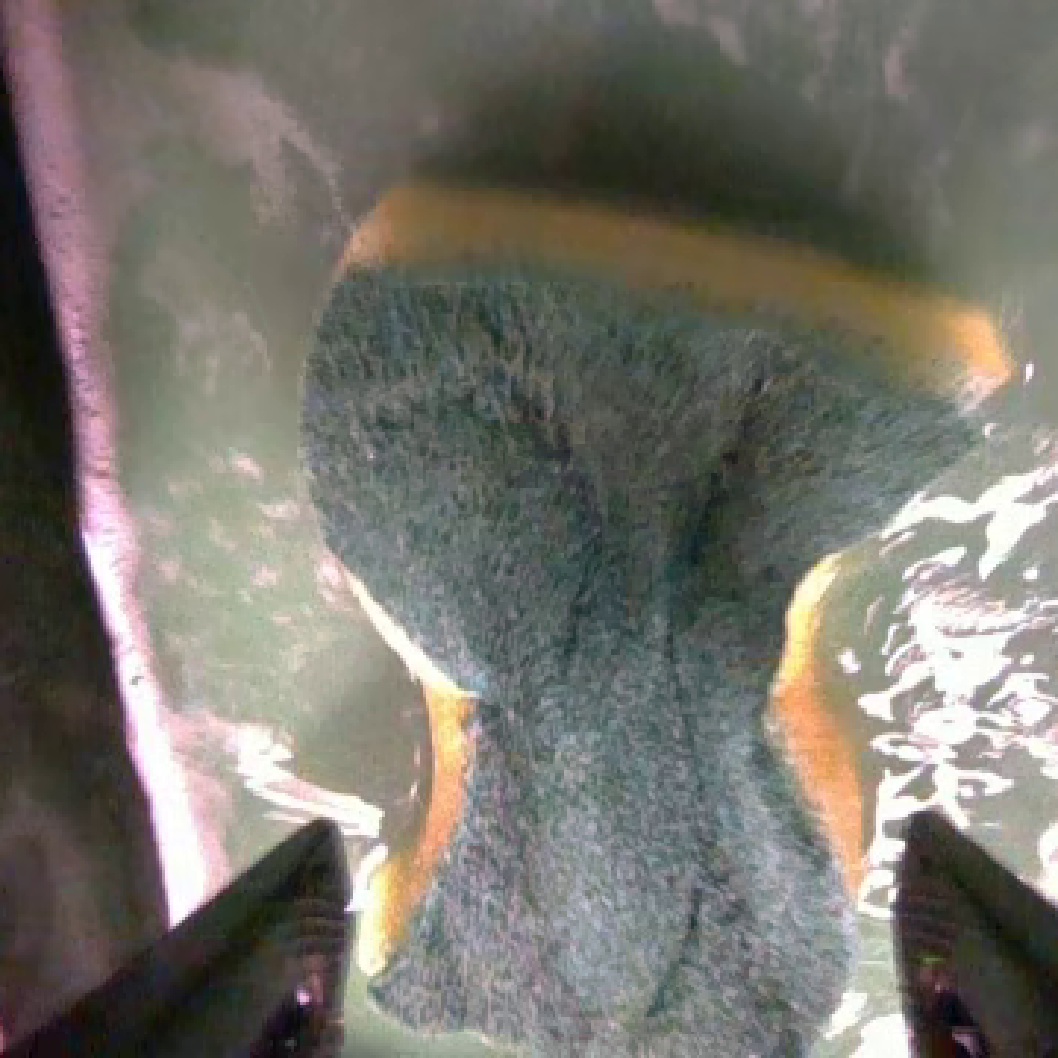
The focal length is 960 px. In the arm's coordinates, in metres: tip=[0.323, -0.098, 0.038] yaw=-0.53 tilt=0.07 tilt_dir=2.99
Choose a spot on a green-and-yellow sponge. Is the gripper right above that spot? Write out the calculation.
Green-and-yellow sponge: at (598, 589)
Where the gripper would land: (627, 848)
Offset right in the picture ≈ -0.003 m
Offset up in the picture ≈ 0.027 m
Picture right, in the arm's axes = (cos(yaw), sin(yaw)) = (cos(-0.53), sin(-0.53)) = (0.863, -0.506)
Picture up, in the arm's axes = (-sin(yaw), cos(yaw)) = (0.506, 0.863)
Move = offset right * picture right + offset up * picture up = -0.003 * (0.863, -0.506) + 0.027 * (0.506, 0.863) = (0.011, 0.025) m
Goal = tip + move = (0.323, -0.098) + (0.011, 0.025) = (0.334, -0.073) m
Length of the move = sqrt(0.011^2 + 0.025^2) = 0.027 m
Lined up (within 0.02 m)? 0.027 >= 0.02, so no
